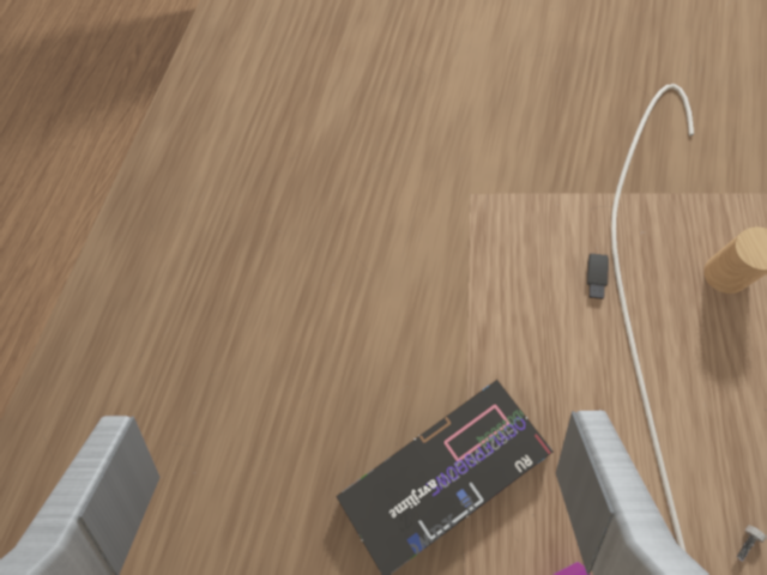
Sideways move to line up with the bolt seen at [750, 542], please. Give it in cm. 26.7 to the right
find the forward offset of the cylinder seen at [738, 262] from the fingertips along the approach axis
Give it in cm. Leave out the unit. 25.8
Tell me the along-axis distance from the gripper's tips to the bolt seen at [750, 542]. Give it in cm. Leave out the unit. 12.3
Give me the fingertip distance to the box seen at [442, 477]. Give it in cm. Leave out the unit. 29.4
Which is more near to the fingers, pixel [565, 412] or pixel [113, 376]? pixel [565, 412]
